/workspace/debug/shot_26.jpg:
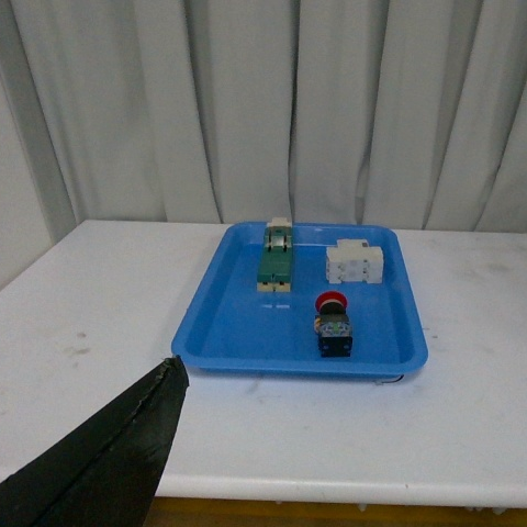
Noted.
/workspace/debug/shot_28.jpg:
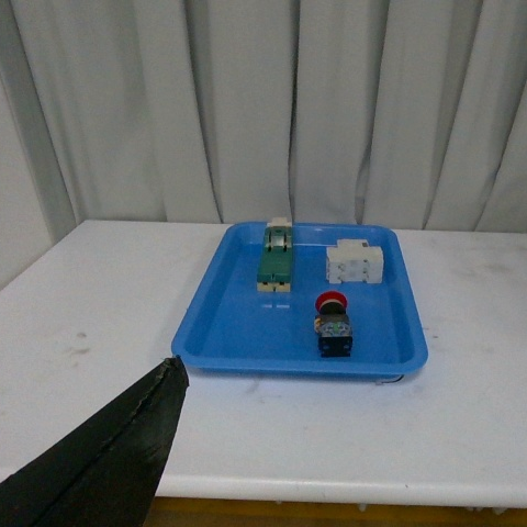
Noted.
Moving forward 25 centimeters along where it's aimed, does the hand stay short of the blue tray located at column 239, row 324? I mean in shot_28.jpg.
yes
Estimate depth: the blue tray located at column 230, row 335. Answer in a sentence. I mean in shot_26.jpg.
The camera's distance to the blue tray located at column 230, row 335 comes out to 51.2 centimeters.
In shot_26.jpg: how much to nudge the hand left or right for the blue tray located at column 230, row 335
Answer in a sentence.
Laterally, the blue tray located at column 230, row 335 lies away from the gripper tips by 10.9 centimeters left.
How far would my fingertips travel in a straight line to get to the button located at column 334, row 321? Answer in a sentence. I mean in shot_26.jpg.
The distance from the fingertips to the button located at column 334, row 321 is 38.2 centimeters.
